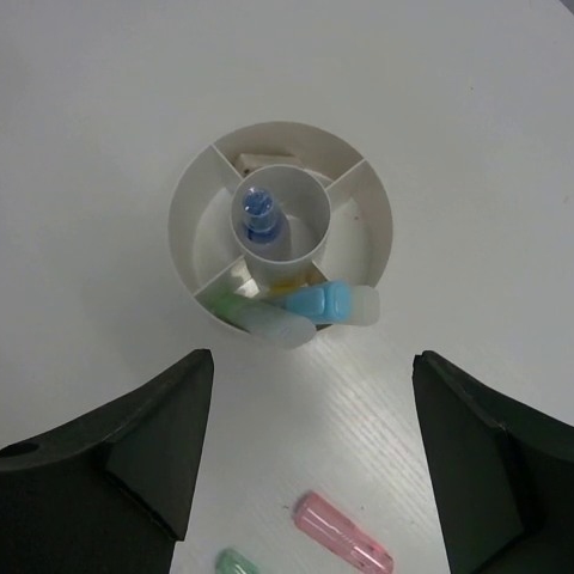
Question: If the robot clears objects from left to right in the image, which does it pick first, the green marker at [229, 556] or the pink marker at [316, 517]?
Answer: the green marker

Question: Scanning the image like a line of English text, which would you come to first, the pink marker at [316, 517] or the green marker at [229, 556]?
Answer: the green marker

